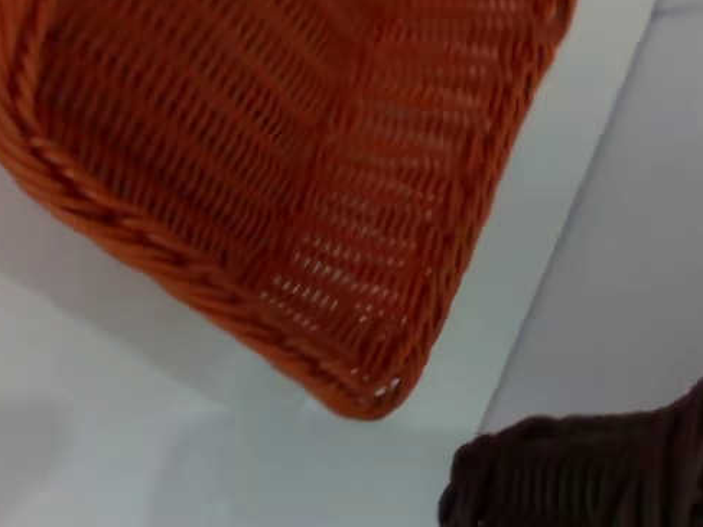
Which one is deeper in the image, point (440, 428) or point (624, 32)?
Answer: Point (624, 32)
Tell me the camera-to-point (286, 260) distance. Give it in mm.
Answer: About 398mm
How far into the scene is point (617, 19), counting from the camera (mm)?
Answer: About 605mm
